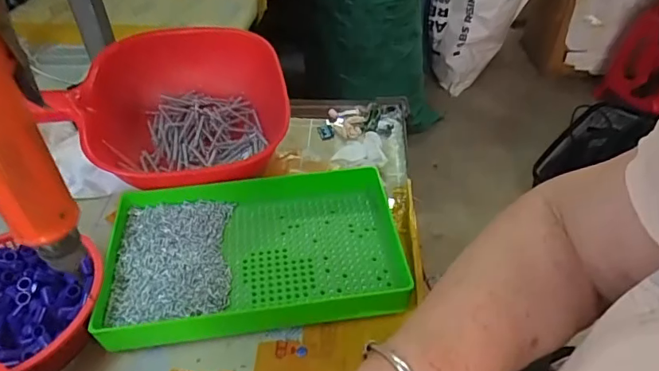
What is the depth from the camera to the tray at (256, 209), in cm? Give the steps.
Edges: (88, 325), (413, 282)
True size parallel to the image plane ≈ 28.4 cm
Apparent size = √((413 - 88)² + (325 - 282)²) = 328 px
Focal length ≈ 500 px
Depth = focal length · true size / apparent size = 500 · 28.4 / 328 = 43.3 cm
